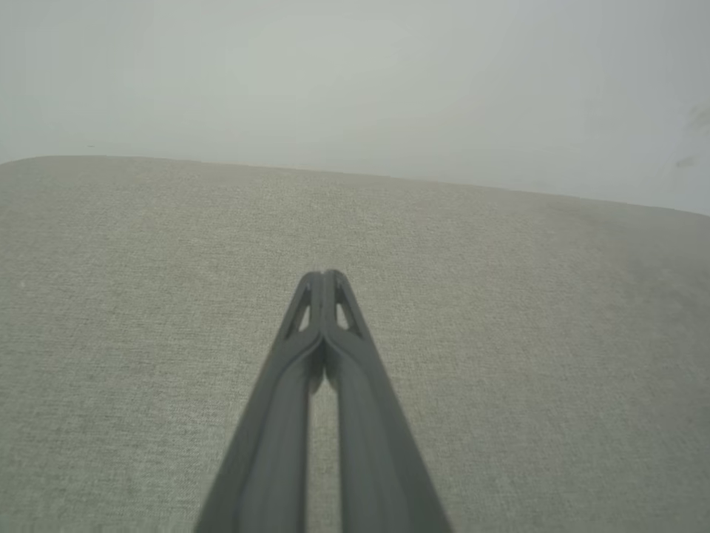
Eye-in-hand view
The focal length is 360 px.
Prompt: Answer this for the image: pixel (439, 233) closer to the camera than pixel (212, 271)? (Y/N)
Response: N

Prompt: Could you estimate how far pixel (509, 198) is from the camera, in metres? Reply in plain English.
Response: It's 0.485 m away.

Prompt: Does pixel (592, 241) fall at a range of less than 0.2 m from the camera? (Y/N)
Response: N

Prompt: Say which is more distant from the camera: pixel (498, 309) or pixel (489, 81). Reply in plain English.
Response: Pixel (489, 81) is the more distant one.

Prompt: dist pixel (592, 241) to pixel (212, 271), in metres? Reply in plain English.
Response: I get 0.395 m.

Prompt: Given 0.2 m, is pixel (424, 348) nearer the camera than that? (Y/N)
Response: N

